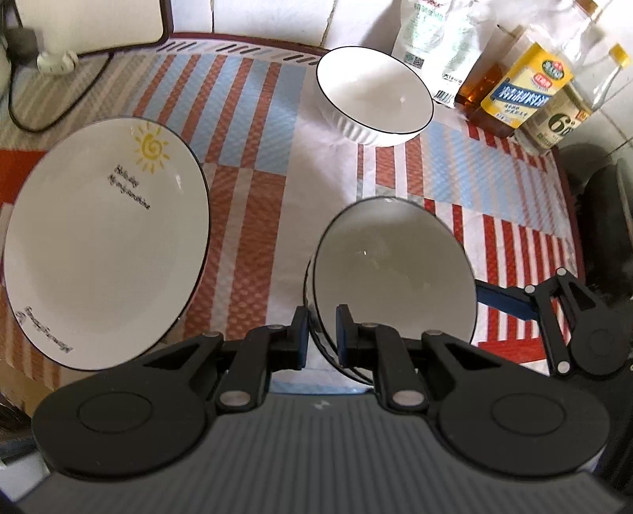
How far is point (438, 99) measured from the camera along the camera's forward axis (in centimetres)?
32.6

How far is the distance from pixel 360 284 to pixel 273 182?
139 mm

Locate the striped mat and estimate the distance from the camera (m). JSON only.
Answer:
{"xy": [253, 222], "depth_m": 0.244}

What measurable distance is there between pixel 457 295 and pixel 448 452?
14.0 cm

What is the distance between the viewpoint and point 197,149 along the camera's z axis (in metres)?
0.252

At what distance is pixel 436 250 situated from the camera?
17.3 centimetres

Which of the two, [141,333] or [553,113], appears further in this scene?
[553,113]

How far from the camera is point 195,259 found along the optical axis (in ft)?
0.588

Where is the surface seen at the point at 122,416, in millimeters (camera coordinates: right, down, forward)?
(-43, 38, 46)

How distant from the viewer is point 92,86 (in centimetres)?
24.7

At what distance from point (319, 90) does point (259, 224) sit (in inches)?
4.98

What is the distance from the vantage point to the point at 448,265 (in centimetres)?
17.2

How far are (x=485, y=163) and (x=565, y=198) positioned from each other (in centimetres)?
20.3

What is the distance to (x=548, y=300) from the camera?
5.31 inches

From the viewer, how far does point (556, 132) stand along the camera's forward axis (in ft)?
0.985

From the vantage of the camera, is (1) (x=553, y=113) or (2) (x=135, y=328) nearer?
(2) (x=135, y=328)

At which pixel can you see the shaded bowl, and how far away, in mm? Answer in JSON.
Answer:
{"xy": [392, 273], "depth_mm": 168}

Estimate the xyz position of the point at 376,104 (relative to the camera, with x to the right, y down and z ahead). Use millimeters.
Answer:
(61, -148, 285)
